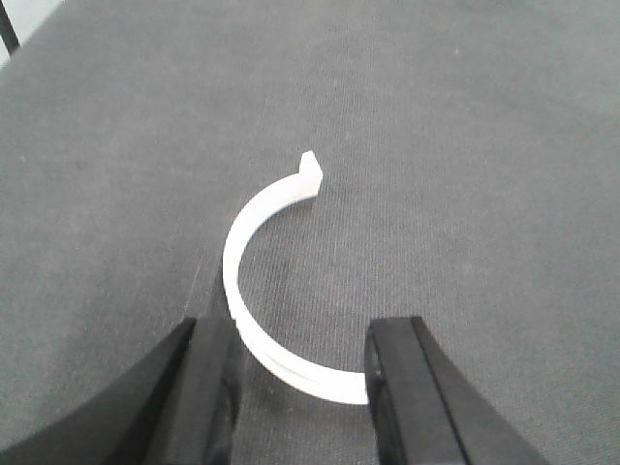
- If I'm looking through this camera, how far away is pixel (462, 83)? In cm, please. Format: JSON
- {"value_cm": 46.0}
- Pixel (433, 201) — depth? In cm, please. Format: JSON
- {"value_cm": 36.5}
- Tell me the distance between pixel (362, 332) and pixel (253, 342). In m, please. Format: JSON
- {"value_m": 0.070}
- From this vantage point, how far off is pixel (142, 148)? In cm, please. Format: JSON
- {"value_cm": 38.2}
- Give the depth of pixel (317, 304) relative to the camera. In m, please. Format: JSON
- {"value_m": 0.304}
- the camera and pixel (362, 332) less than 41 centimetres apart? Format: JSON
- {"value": true}
